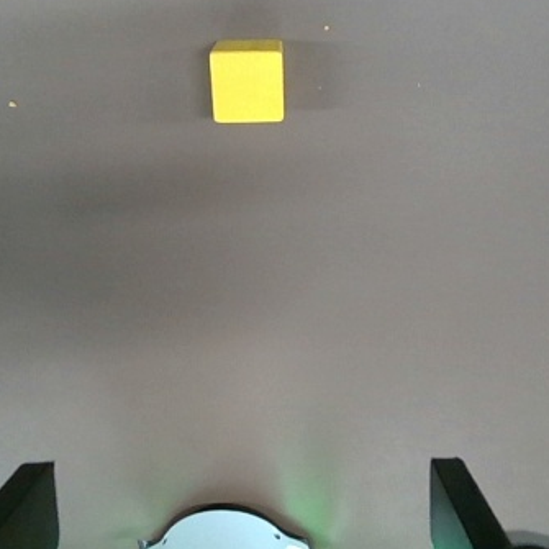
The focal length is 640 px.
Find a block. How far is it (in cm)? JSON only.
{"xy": [249, 82], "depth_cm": 43.6}
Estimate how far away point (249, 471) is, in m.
0.667
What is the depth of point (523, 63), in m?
0.476
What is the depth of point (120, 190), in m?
0.525
